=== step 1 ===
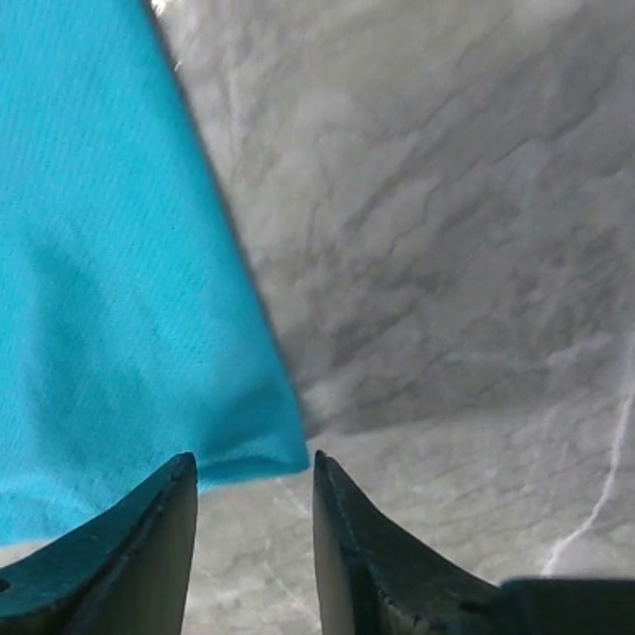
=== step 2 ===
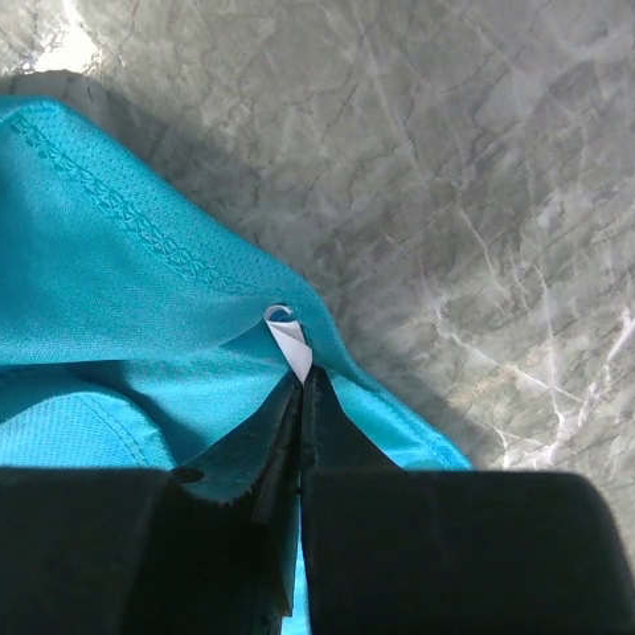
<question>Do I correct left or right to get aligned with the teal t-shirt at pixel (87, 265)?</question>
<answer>I'd say left.</answer>
